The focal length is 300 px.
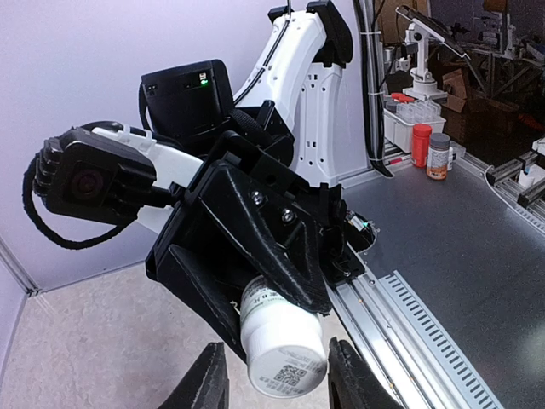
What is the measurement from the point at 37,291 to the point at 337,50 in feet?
2.936

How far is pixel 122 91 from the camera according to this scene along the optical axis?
51.2 centimetres

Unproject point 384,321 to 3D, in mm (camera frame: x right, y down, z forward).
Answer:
(168, 176, 412)

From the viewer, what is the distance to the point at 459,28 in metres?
3.030

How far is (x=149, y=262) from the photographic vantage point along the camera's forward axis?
17.0cm

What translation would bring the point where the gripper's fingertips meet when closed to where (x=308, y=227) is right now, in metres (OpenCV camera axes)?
(0.017, -0.039, 0.058)

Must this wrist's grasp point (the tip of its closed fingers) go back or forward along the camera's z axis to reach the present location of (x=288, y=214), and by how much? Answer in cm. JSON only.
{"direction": "forward", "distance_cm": 5.9}

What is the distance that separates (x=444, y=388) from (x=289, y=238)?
0.345 m

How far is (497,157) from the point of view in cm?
204.4

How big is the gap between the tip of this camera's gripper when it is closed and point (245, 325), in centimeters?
1.5

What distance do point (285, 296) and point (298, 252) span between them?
37 millimetres

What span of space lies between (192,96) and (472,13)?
13.753 feet

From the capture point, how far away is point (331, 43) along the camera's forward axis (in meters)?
0.365

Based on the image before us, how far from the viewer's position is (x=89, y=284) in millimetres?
595

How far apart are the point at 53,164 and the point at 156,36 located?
511 mm

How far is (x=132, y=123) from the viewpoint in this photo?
0.552 m

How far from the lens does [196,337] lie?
1.478 feet

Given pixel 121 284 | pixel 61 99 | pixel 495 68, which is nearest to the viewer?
pixel 61 99

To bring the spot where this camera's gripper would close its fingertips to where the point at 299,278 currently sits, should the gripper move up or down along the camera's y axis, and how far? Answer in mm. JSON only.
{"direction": "up", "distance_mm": 24}

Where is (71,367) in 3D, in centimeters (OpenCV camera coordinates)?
(-37.3, 29.9, 40.8)

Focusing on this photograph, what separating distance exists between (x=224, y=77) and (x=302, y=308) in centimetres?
18.6

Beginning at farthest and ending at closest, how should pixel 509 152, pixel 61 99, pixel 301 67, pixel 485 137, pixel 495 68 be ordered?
pixel 495 68, pixel 485 137, pixel 509 152, pixel 61 99, pixel 301 67

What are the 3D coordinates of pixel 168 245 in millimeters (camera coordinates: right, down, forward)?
(-55, 21, 149)

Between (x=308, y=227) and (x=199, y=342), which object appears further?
(x=199, y=342)

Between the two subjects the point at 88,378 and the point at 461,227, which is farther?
the point at 461,227

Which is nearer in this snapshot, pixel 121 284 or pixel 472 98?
pixel 121 284

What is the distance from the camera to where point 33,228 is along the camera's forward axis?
58.1 cm
